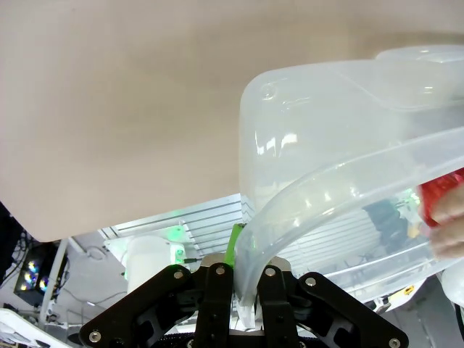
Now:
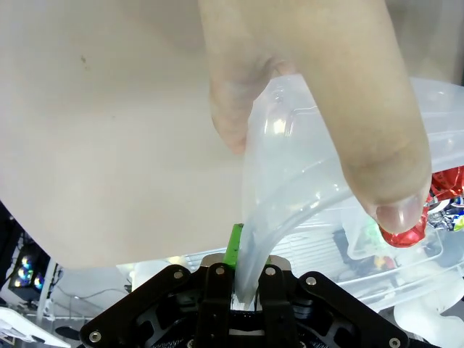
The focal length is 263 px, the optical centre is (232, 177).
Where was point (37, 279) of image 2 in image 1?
[42, 281]
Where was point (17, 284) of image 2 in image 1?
[23, 288]
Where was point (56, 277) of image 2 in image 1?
[63, 279]
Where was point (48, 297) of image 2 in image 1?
[51, 299]
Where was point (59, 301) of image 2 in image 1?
[71, 308]
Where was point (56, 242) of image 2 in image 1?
[23, 202]
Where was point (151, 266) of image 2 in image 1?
[146, 243]
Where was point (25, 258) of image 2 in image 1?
[32, 262]
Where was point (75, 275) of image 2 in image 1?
[84, 278]
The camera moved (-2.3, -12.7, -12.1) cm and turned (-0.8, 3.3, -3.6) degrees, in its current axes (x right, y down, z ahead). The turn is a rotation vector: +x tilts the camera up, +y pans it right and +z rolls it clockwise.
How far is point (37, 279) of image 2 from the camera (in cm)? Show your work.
Match in image 1: (42, 281)
Lens distortion: too large to triangulate
Depth: about 149.9 cm
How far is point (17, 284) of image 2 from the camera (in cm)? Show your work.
Match in image 1: (23, 288)
Lens distortion: too large to triangulate
Depth: about 148.9 cm
